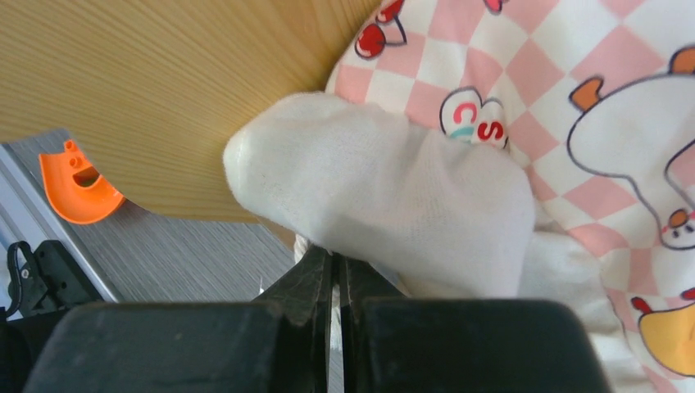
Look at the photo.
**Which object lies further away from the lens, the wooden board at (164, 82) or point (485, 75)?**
Point (485, 75)

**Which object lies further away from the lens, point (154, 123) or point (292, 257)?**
Point (292, 257)

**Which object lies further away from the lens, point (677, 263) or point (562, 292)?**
Point (562, 292)

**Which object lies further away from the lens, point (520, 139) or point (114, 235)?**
Point (114, 235)

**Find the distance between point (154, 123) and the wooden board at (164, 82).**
~1.3 cm

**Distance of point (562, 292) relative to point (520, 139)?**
~6.5 cm

